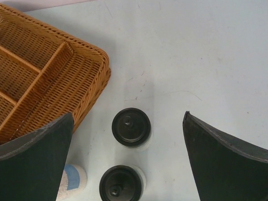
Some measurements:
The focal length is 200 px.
The black-capped shaker at column 130, row 126 is roughly 0.061 m across.
From the lens, the black-capped shaker at column 130, row 126 is about 0.304 m away.
